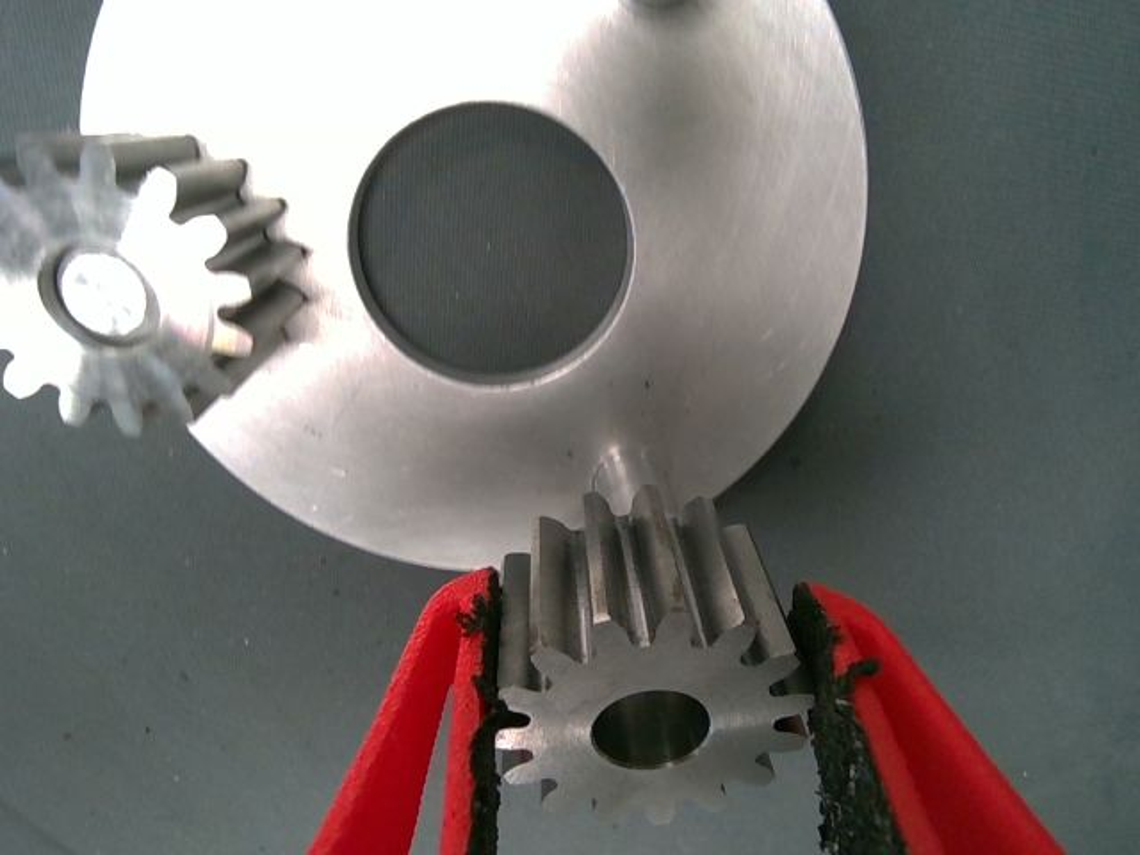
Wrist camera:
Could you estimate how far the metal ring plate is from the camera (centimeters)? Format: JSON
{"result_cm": 11.7}
